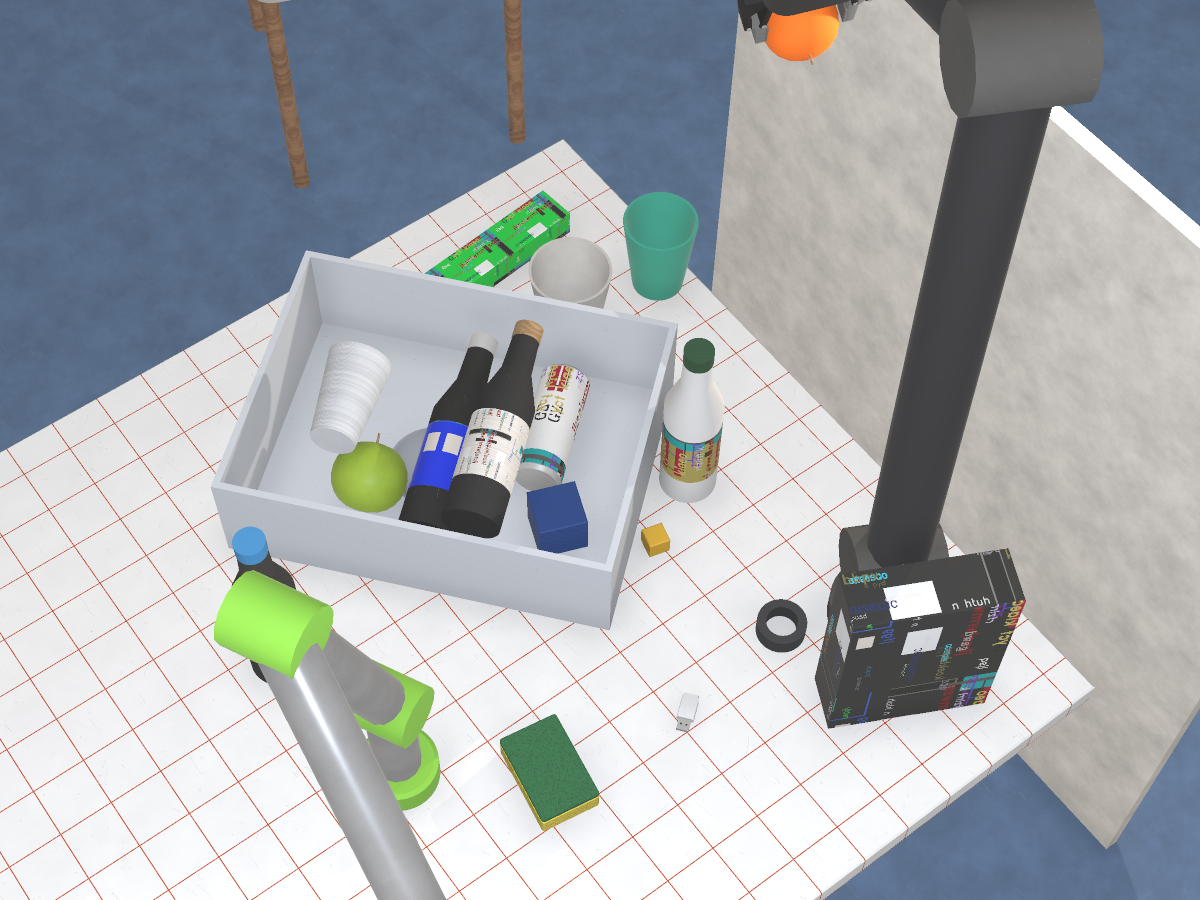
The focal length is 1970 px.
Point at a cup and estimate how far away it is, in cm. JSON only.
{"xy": [348, 395], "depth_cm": 195.0}
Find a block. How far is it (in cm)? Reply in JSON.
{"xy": [655, 539], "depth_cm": 199.7}
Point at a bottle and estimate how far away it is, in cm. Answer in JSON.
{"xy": [447, 436], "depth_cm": 197.8}
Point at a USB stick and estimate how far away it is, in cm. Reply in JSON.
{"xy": [687, 711], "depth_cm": 191.0}
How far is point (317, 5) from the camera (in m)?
3.581
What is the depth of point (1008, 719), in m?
1.918
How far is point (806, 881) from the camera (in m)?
1.827
